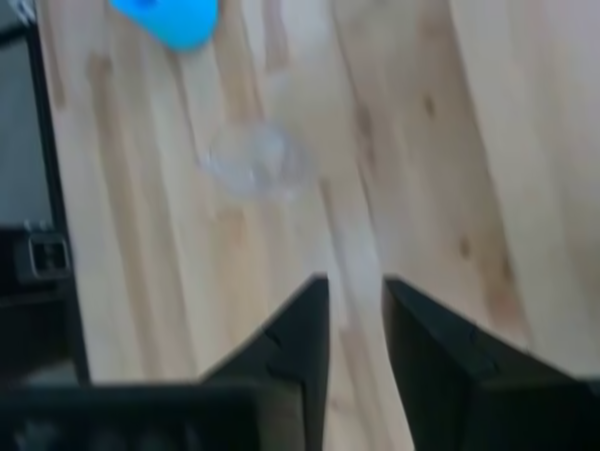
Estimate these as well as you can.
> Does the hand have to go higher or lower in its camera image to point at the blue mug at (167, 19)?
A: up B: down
A
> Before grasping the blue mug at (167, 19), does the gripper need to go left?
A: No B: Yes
B
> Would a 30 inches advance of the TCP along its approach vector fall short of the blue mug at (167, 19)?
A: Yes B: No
B
